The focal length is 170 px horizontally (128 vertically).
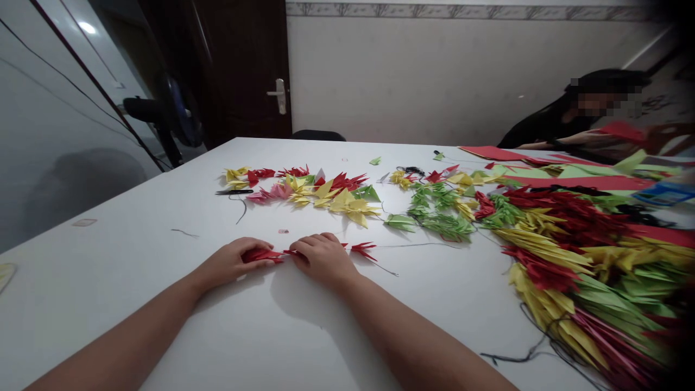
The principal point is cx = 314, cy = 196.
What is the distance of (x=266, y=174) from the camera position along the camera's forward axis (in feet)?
1.942

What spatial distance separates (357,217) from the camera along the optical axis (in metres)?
0.414

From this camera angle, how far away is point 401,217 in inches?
16.10

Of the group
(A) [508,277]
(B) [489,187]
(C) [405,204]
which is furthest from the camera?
(B) [489,187]

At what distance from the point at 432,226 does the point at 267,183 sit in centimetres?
49.2

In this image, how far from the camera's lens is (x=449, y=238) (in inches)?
14.54

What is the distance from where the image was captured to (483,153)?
2.965ft

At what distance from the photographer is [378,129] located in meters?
1.630

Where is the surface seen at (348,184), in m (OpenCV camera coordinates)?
(0.101, -0.046, 0.515)

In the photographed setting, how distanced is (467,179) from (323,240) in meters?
0.638

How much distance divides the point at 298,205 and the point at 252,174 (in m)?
0.229

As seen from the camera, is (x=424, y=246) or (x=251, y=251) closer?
(x=251, y=251)

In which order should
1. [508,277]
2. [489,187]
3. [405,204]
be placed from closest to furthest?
[508,277]
[405,204]
[489,187]

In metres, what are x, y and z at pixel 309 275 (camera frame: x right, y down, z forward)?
(-0.009, 0.164, 0.266)

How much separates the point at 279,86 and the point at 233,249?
70.33 inches

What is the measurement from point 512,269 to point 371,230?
25.4 cm

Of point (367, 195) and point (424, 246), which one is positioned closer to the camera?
point (424, 246)

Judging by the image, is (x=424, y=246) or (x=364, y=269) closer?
(x=364, y=269)

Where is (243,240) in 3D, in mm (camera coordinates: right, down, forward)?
(-131, 107, 312)

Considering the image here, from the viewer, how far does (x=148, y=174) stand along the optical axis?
122.7cm

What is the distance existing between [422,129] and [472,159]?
1.041 metres

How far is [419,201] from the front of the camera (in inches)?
18.45

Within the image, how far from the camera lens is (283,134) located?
176.6 centimetres
